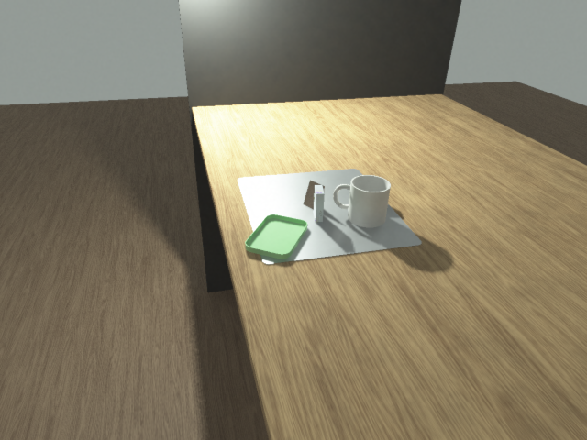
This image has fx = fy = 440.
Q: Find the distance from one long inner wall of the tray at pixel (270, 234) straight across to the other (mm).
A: 94
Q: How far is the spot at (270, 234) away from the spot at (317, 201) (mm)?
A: 127
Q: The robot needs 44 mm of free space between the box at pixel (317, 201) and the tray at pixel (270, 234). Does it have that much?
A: no
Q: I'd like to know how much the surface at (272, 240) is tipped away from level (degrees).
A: 0
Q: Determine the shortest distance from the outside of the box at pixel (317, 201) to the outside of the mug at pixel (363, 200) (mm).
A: 26
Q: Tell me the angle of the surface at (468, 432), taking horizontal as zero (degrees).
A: 0
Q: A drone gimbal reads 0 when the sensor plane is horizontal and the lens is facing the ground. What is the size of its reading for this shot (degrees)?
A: 59
